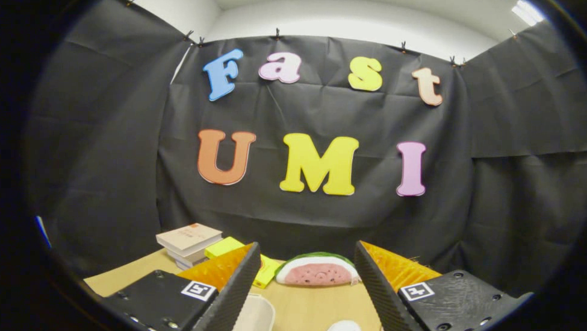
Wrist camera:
Point (407, 31) lies at roughly 35.1 inches from the camera.
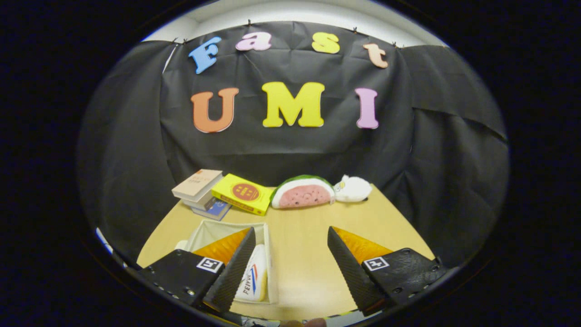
The pale fabric storage box near (268, 240) lies at roughly 11.5 inches from the camera.
